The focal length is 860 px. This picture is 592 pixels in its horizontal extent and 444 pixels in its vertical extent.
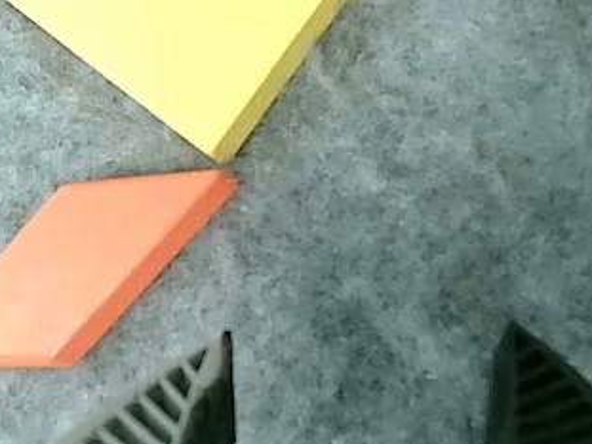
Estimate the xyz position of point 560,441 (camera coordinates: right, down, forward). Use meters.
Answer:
(0.032, 0.026, 0.103)

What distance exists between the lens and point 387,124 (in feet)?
0.51

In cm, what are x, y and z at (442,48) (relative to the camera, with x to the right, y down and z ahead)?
(2.7, -3.1, 15.5)

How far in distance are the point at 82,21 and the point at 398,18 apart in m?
0.06

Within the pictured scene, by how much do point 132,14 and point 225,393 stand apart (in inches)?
3.32

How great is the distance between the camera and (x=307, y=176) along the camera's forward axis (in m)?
0.16

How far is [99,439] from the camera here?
10.3 cm

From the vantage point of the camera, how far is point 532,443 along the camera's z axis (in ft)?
0.34

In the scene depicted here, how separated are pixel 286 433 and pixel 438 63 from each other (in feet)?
0.24

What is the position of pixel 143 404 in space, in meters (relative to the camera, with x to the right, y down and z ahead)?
(-0.019, 0.023, 0.110)

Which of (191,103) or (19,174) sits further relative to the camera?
(19,174)

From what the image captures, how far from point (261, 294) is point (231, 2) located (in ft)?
0.18

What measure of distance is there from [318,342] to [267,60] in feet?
0.17

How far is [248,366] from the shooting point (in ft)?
0.52

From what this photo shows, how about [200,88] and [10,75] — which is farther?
[10,75]

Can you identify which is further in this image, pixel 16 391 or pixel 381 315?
pixel 16 391

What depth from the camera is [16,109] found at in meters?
0.19

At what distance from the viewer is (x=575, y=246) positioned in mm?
142

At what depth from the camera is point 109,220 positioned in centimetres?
16.5

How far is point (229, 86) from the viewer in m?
0.16
